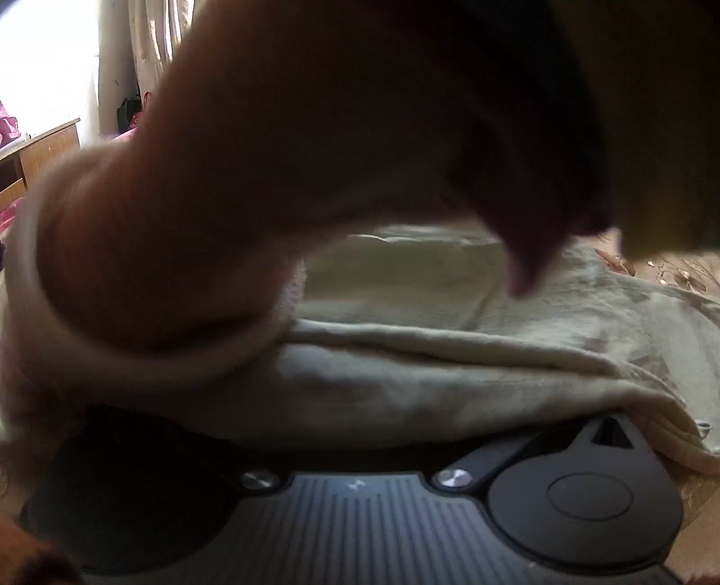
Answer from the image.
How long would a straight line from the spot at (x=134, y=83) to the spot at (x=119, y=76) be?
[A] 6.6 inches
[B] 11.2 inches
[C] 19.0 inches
[A] 6.6 inches

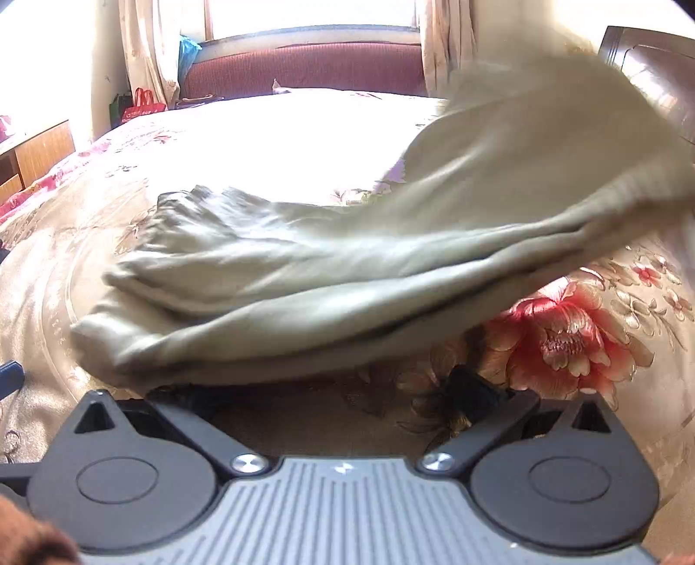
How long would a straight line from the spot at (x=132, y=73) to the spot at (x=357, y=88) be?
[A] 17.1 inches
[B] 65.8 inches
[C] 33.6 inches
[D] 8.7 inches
[B] 65.8 inches

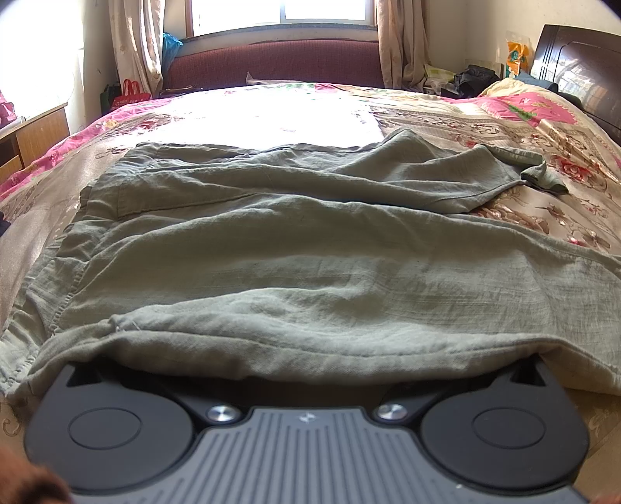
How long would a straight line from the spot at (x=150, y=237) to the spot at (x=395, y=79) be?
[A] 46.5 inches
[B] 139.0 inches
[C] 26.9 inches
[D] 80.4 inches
[D] 80.4 inches

